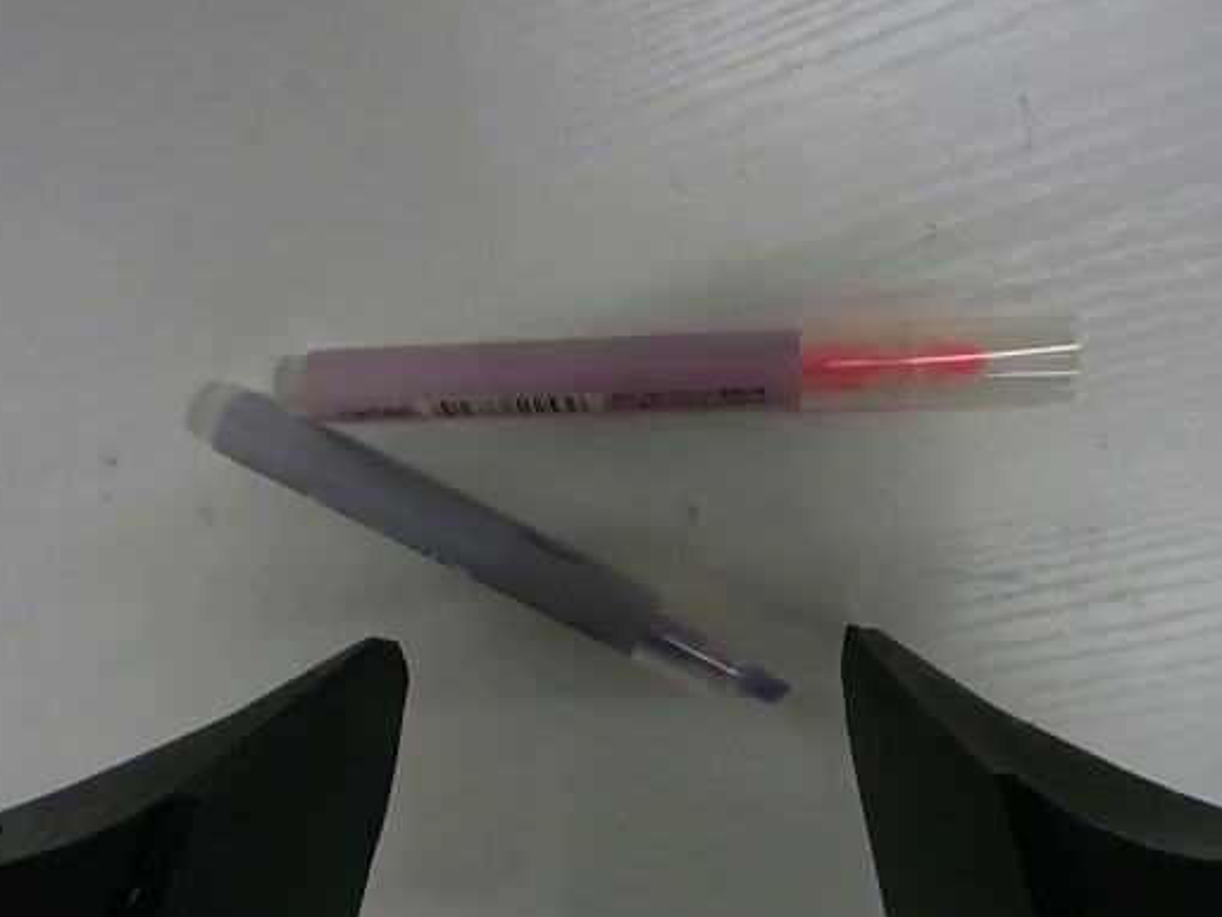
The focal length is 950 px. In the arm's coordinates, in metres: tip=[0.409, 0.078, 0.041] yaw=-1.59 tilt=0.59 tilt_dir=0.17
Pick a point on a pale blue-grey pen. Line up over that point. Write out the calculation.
Pale blue-grey pen: pixel (463, 539)
Going straight down, the gripper lands at: (629, 636)
Offset right in the picture ≈ -0.026 m
Offset up in the picture ≈ 0.017 m
Picture right, in the arm's axes = (cos(yaw), sin(yaw)) = (cos(-1.59), sin(-1.59)) = (-0.019, -1.000)
Picture up, in the arm's axes = (-sin(yaw), cos(yaw)) = (1.000, -0.019)
Move = offset right × picture right + offset up × picture up = -0.026 × (-0.019, -1.000) + 0.017 × (1.000, -0.019) = (0.017, 0.026) m
Goal = tip + move = (0.409, 0.078) + (0.017, 0.026) = (0.426, 0.104) m
Length of the move = √(0.017² + 0.026²) = 0.031 m
Lined up before moving (within 0.02 m)? 0.031 ≥ 0.02, so no
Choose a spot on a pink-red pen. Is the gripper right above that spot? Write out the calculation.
Pink-red pen: pixel (675, 367)
Going straight down, the gripper lands at: (629, 636)
Offset right in the picture ≈ 0.008 m
Offset up in the picture ≈ 0.044 m
Picture right, in the arm's axes = (cos(yaw), sin(yaw)) = (cos(-1.59), sin(-1.59)) = (-0.019, -1.000)
Picture up, in the arm's axes = (-sin(yaw), cos(yaw)) = (1.000, -0.019)
Move = offset right × picture right + offset up × picture up = 0.008 × (-0.019, -1.000) + 0.044 × (1.000, -0.019) = (0.044, -0.009) m
Goal = tip + move = (0.409, 0.078) + (0.044, -0.009) = (0.453, 0.069) m
Length of the move = √(0.044² + (-0.009)²) = 0.045 m
Lined up (within 0.02 m)? 0.045 ≥ 0.02, so no
